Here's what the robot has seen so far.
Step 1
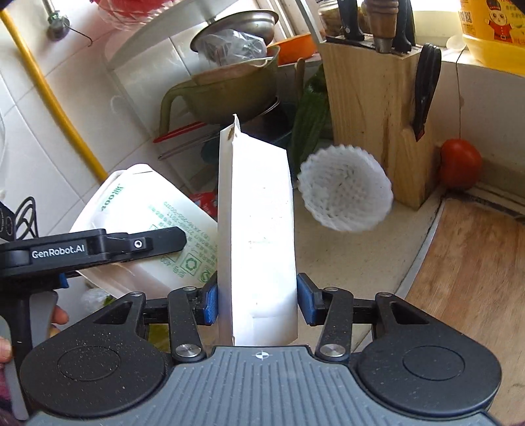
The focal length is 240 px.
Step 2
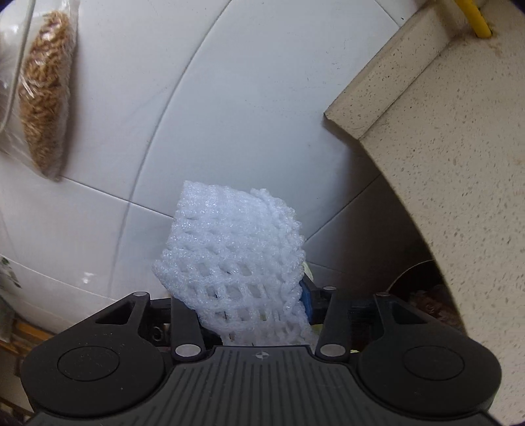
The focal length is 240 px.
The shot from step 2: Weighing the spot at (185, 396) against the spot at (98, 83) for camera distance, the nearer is the spot at (185, 396).
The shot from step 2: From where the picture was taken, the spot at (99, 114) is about 7 in away.
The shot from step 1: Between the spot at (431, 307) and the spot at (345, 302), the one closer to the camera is the spot at (345, 302).
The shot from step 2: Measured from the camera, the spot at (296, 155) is 11 in away.
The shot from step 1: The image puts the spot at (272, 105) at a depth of 15 in.
